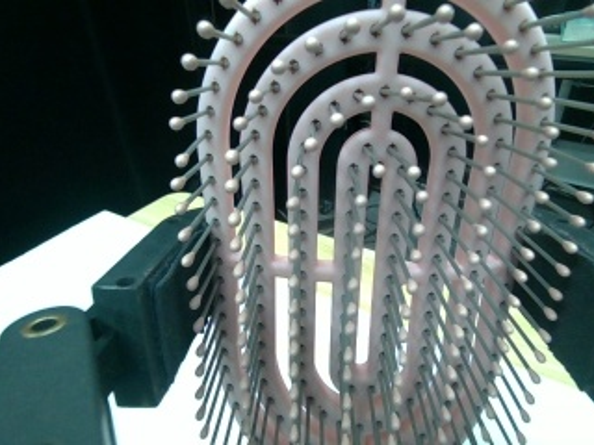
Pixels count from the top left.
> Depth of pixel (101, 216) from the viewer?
Looks like 18.4 in.
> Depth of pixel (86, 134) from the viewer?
Looks like 47.5 in.
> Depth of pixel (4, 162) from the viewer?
Looks like 40.3 in.
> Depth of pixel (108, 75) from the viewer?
Looks like 47.6 in.
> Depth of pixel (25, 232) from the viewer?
Looks like 44.1 in.
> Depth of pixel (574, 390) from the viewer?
Looks like 9.6 in.
